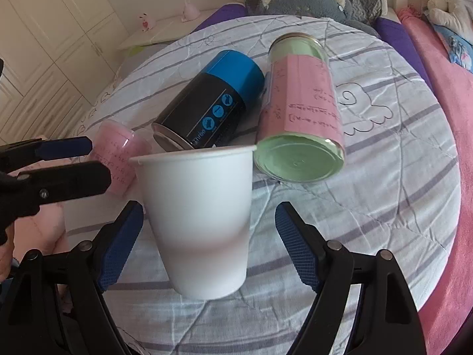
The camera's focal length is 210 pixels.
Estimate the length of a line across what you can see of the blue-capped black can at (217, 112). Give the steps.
Actual size ≈ 5.9 cm
Endpoints: (187, 85), (235, 129)
Size in pixels = √((235 - 187)² + (129 - 85)²) = 65 px
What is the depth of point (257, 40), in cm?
29.2
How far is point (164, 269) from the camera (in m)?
0.147
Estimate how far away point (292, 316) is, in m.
0.095
